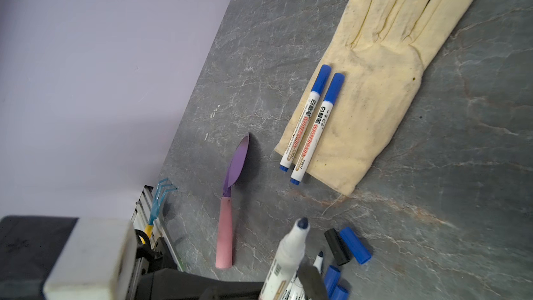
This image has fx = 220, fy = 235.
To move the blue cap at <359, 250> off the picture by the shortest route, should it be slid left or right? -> Right
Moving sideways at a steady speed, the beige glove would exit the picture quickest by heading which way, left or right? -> Right
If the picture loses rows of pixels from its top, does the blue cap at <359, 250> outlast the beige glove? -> Yes
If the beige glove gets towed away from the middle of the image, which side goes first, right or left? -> Right
